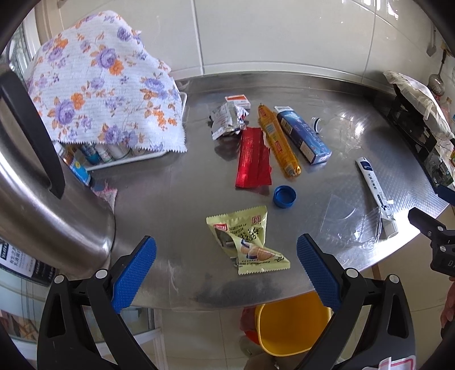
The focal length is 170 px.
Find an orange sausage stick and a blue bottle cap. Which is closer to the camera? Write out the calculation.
Orange sausage stick: at (278, 141), depth ~ 28.3 cm
Blue bottle cap: at (284, 196), depth ~ 24.0 cm
Depths: 24.0 < 28.3
Answer: blue bottle cap
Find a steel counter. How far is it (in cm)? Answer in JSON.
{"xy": [176, 199], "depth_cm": 25.5}
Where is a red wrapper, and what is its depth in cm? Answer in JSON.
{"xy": [252, 158], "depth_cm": 27.4}
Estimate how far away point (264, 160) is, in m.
0.261
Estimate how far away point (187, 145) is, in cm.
32.2
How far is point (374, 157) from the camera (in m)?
0.278
